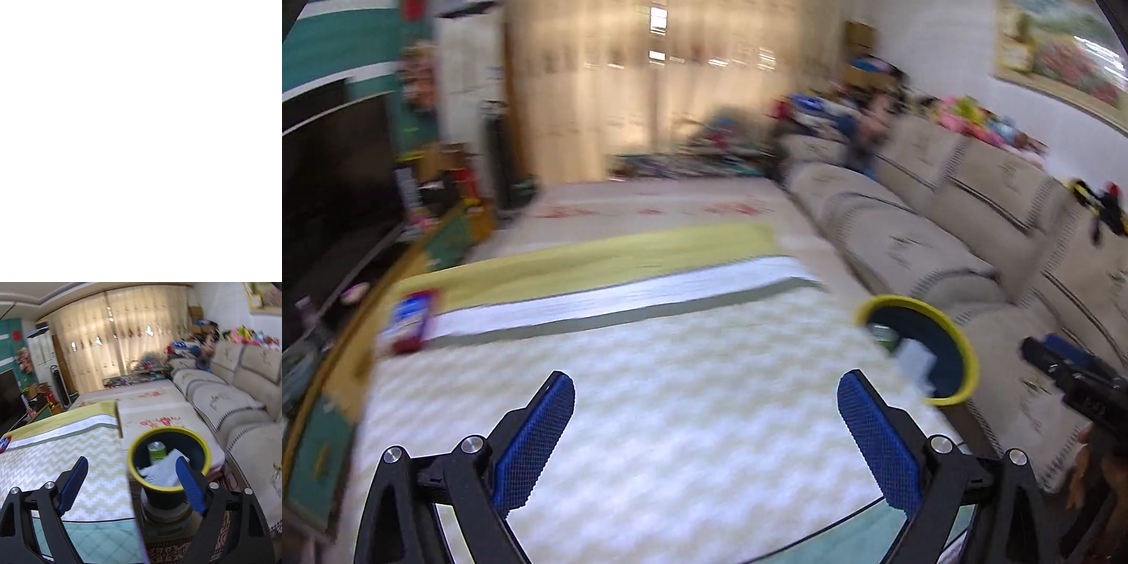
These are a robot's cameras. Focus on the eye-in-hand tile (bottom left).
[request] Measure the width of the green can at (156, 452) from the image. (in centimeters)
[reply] 5.5 centimeters
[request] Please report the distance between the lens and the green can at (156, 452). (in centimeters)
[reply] 39.3 centimeters
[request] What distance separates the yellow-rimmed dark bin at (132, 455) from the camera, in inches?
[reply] 14.3 inches
